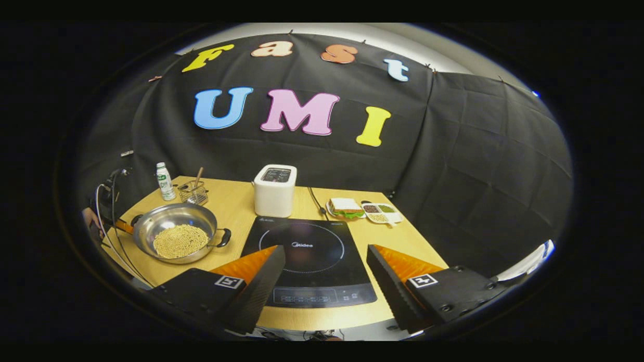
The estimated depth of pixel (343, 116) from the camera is 80.7 centimeters.
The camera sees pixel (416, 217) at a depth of 93.3 centimeters.
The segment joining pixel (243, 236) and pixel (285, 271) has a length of 20.1 centimeters.
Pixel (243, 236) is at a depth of 38.8 centimeters.
